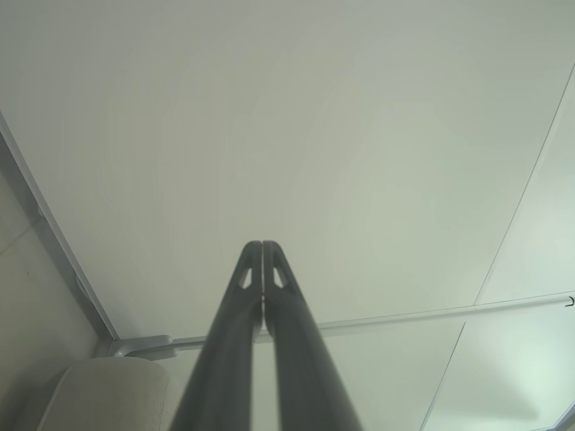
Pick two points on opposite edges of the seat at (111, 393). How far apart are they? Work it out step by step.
Physical size: about 22.5 cm
Opposite edges: (53, 393), (167, 393)
Apparent size = 167 - 53 = 114 px
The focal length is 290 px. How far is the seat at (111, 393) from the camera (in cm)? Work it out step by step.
Depth = focal length * physical size / apparent size = 290 * 22.5 / 114 = 57.2 cm
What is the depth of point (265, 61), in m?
0.54
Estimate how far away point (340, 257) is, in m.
0.81
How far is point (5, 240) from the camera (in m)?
0.63
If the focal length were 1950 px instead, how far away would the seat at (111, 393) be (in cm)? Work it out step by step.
Depth = focal length * physical size / apparent size = 1950 * 22.5 / 114 = 384.9 cm
